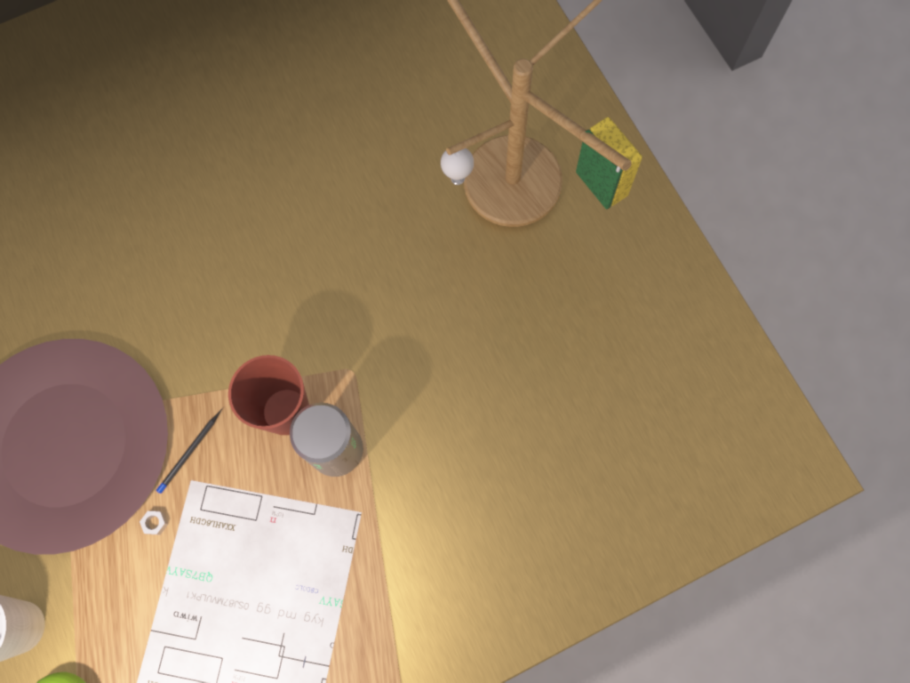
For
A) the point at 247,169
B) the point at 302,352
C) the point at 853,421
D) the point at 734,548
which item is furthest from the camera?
the point at 853,421

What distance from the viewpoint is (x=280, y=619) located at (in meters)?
1.005

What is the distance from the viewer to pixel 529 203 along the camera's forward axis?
1.131 meters

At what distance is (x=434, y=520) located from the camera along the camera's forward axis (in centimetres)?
103.5

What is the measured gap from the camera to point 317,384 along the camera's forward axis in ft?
3.549

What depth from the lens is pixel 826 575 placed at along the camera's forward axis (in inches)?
66.21

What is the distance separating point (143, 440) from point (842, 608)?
52.18 inches

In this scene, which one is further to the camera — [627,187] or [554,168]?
[554,168]

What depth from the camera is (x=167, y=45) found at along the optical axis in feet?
4.017

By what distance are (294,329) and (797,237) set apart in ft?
4.040

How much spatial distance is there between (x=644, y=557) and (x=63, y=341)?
754 millimetres

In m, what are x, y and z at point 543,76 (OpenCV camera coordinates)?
(0.121, -0.362, 1.198)

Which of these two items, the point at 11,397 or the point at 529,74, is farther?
the point at 11,397

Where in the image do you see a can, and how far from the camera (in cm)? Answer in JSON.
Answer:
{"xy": [326, 439], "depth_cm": 93.9}

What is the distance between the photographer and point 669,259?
1.120 metres

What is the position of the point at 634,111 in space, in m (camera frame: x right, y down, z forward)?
(0.405, -0.517, 1.969)

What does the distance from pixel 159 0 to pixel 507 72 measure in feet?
1.668

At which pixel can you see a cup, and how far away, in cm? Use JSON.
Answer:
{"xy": [267, 394], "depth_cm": 106.4}

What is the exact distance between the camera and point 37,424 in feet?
3.513
